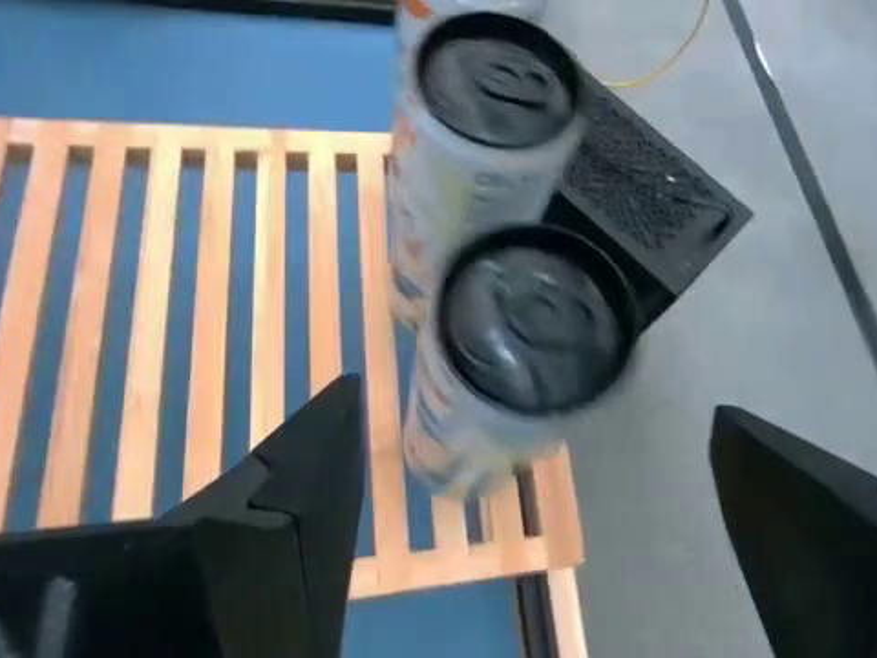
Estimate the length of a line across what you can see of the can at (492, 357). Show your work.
Actual size ≈ 4.6 cm
Endpoints: (425, 328), (598, 403)
Size in pixels = √((598 − 425)² + (403 − 328)²) = 189 px
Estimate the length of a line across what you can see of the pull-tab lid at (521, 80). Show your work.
Actual size ≈ 4.7 cm
Endpoints: (419, 80), (578, 80)
Size in pixels = 578 − 419 = 159 px
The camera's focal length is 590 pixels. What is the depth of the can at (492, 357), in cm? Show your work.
Depth = focal length × actual size / size in pixels = 590 × 4.6 / 189 = 14.4 cm
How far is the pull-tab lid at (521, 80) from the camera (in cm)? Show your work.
Depth = focal length × actual size / size in pixels = 590 × 4.7 / 159 = 17.4 cm
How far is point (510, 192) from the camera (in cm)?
17.8
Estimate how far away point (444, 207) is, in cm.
19.0
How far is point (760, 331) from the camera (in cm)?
148.7
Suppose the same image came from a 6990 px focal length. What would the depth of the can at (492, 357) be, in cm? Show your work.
Depth = focal length × actual size / size in pixels = 6990 × 4.6 / 189 = 170.1 cm
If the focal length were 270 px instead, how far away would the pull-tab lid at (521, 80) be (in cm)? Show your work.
Depth = focal length × actual size / size in pixels = 270 × 4.7 / 159 = 8.0 cm
